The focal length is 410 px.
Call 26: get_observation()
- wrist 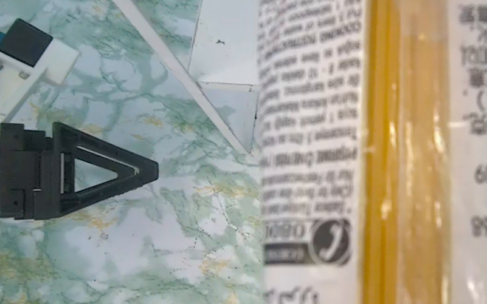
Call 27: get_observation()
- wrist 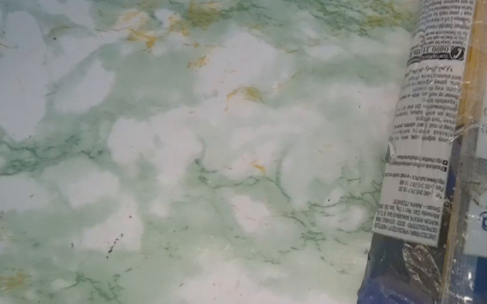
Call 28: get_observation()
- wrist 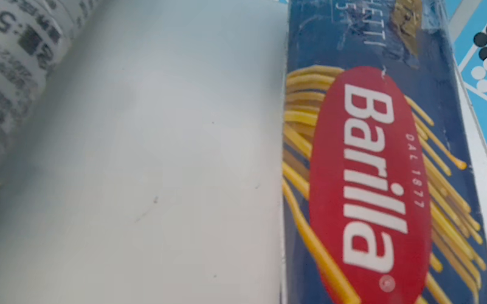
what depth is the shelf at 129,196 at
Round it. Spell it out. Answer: Fifteen centimetres
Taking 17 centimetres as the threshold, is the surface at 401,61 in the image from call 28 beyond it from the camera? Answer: No
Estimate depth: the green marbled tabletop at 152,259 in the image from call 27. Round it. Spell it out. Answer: Twenty-six centimetres
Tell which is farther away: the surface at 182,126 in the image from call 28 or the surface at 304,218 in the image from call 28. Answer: The surface at 182,126 in the image from call 28
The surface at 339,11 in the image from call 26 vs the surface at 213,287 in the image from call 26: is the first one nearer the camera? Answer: Yes
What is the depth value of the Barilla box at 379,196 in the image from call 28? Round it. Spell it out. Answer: Ten centimetres
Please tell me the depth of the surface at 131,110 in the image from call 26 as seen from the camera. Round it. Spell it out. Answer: Fifty-eight centimetres
